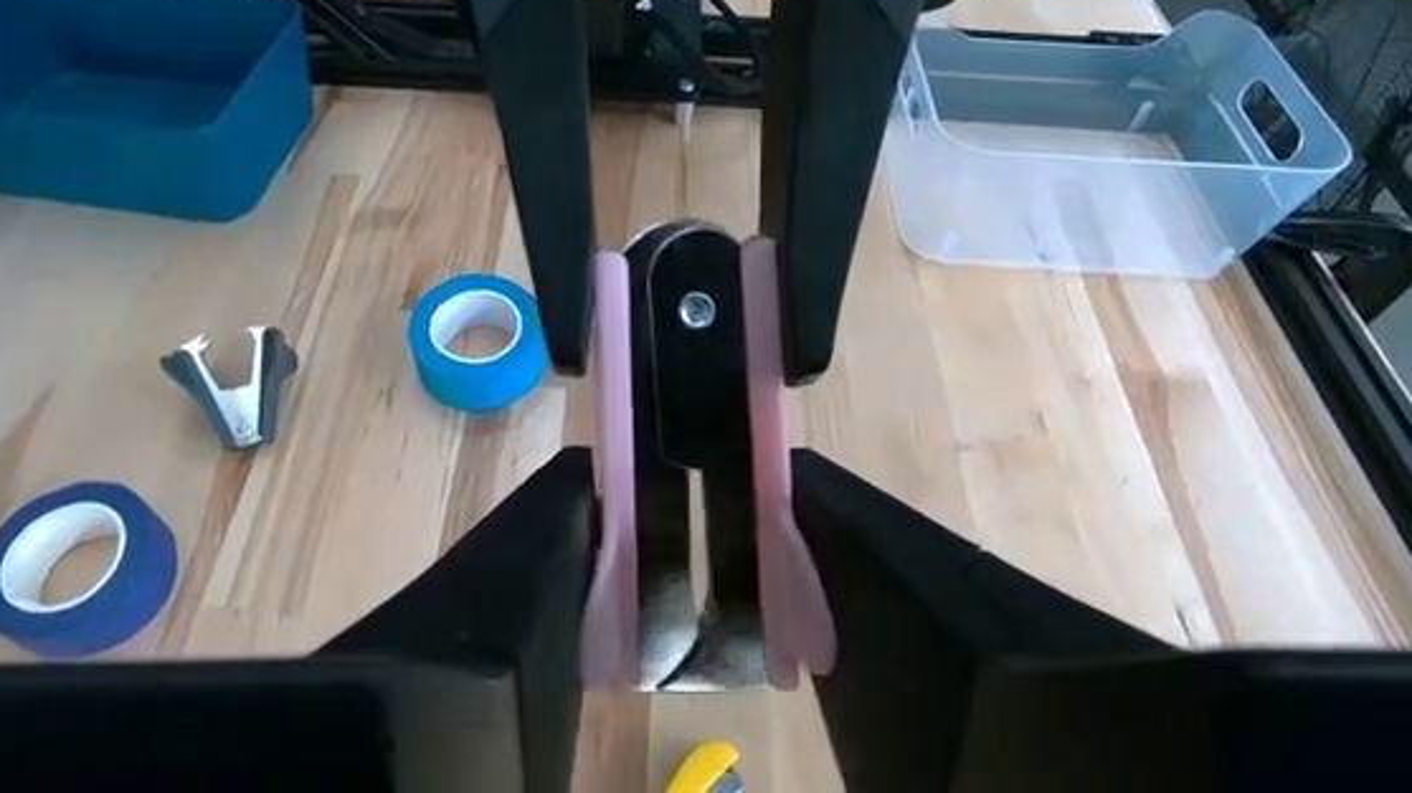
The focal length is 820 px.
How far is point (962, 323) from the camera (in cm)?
41.8
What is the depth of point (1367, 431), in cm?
37.3
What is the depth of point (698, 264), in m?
0.094
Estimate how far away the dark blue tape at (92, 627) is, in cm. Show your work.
Real span ≈ 6.6 cm
Edge pixels: (17, 510), (130, 636)
Apparent span = √((130 − 17)² + (636 − 510)²) = 169 px
Depth = focal length × real span ÷ apparent span = 820 × 6.6 ÷ 169 = 32.0 cm
